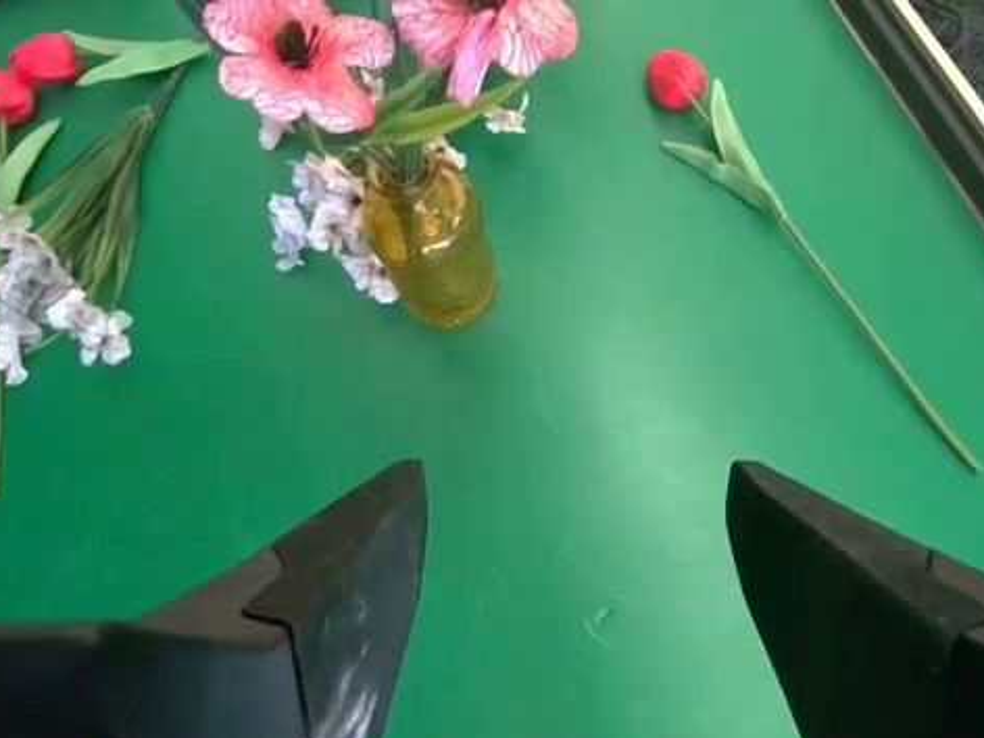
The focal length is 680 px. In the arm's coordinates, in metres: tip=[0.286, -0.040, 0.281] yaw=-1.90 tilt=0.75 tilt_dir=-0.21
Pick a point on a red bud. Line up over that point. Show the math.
Red bud: at (678, 78)
Spot straight below the gripper: (592, 606)
Error right in the picture ≈ 0.071 m
Error up in the picture ≈ 0.335 m
Picture right, in the arm's axes = (cos(yaw), sin(yaw)) = (cos(-1.90), sin(-1.90)) = (-0.323, -0.946)
Picture up, in the arm's axes = (-sin(yaw), cos(yaw)) = (0.946, -0.323)
Move = error right × picture right + error up × picture up = 0.071 × (-0.323, -0.946) + 0.335 × (0.946, -0.323) = (0.294, -0.175) m
New position = tip + move = (0.286, -0.040) + (0.294, -0.175) = (0.580, -0.215) m
Length of the move = √(0.294² + (-0.175)²) = 0.342 m
Already lined up (within 0.02 m)? 0.342 ≥ 0.02, so no
